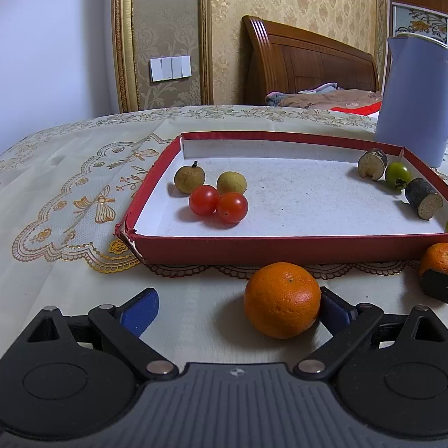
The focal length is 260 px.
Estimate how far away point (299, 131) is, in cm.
42.4
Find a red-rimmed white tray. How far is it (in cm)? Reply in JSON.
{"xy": [312, 212], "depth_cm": 22.9}
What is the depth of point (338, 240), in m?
0.155
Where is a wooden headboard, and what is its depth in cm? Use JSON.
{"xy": [291, 59], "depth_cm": 113.3}
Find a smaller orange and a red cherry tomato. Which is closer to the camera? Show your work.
Smaller orange: pixel (282, 293), depth ~ 11.8 cm
Red cherry tomato: pixel (232, 207), depth ~ 20.3 cm
Compare the depths: 11.8 < 20.3
Answer: smaller orange
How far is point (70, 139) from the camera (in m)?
0.428
